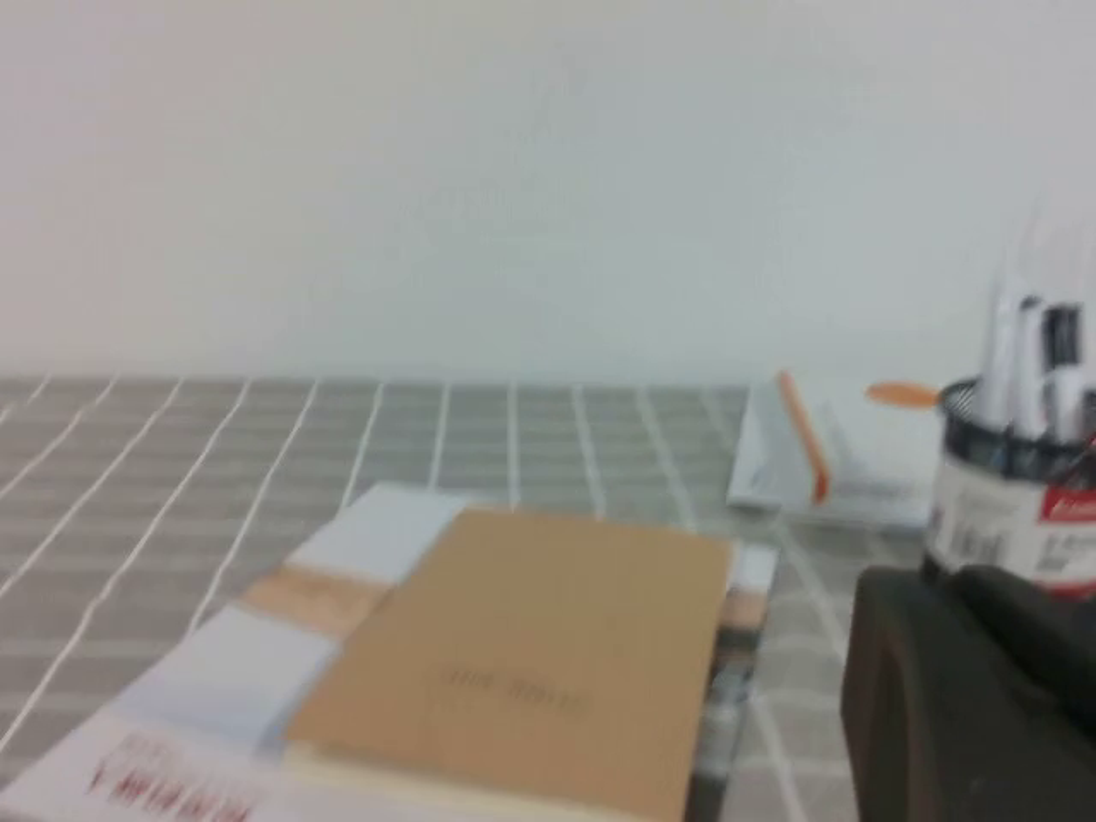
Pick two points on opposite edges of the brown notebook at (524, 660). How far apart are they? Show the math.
Real size ≈ 14.4 cm
Opposite edges: (358, 628), (703, 695)
Size in pixels = √((703 − 358)² + (695 − 628)²) = 351 px
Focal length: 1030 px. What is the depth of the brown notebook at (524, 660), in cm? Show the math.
Distance = focal length × real size / size in pixels = 1030 × 14.4 / 351 = 42.3 cm
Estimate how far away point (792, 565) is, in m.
0.518
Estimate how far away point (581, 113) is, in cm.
71.1
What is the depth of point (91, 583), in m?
0.504
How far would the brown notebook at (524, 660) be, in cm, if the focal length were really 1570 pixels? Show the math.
Distance = focal length × real size / size in pixels = 1570 × 14.4 / 351 = 64.4 cm
